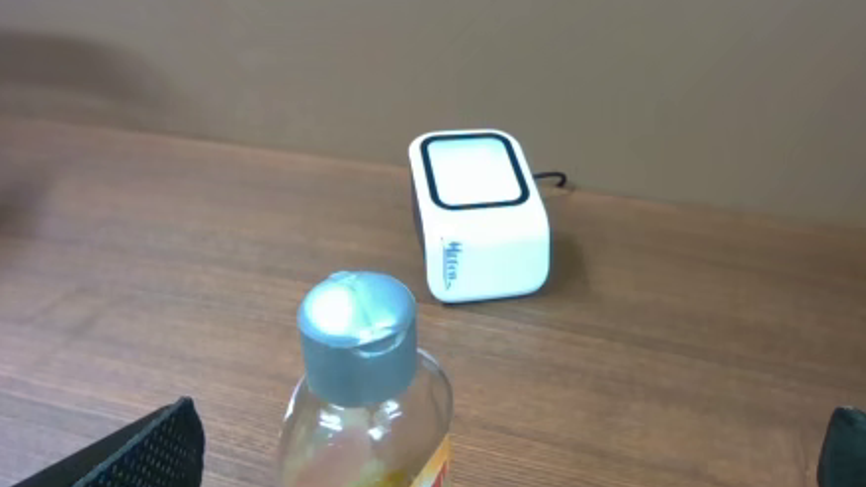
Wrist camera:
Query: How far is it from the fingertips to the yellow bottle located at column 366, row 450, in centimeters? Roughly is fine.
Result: 9
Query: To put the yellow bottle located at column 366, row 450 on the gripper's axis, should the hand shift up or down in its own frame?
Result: down
